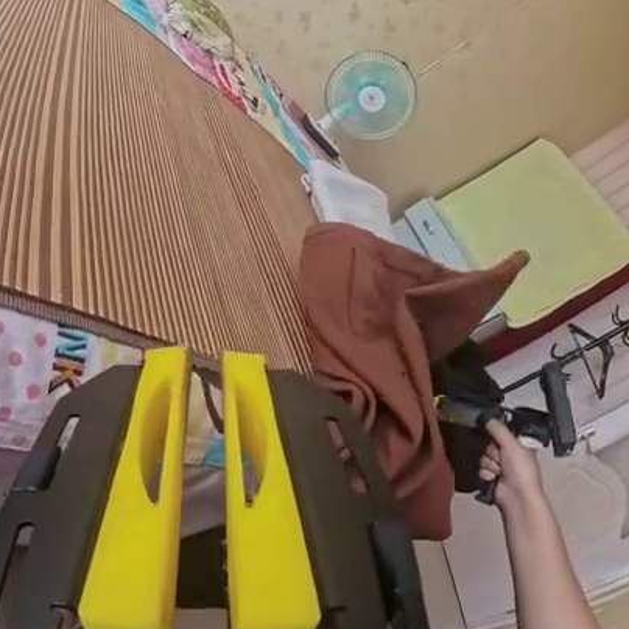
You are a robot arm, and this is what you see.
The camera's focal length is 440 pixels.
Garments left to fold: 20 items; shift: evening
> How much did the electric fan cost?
The photo doesn't show what the fan cost, so I can't tell.
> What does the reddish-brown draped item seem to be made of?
Fabric
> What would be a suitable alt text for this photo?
A tilted view of a room shows yellow gripper jaws, a striped surface, draped cloth and a hand holding a black device.
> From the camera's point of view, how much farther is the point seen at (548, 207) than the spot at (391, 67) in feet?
about 2.9 ft
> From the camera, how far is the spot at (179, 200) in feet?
about 1.8 ft
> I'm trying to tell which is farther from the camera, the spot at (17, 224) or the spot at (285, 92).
the spot at (285, 92)
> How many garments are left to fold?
20 items
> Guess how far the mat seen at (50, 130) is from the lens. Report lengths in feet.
about 1.3 ft
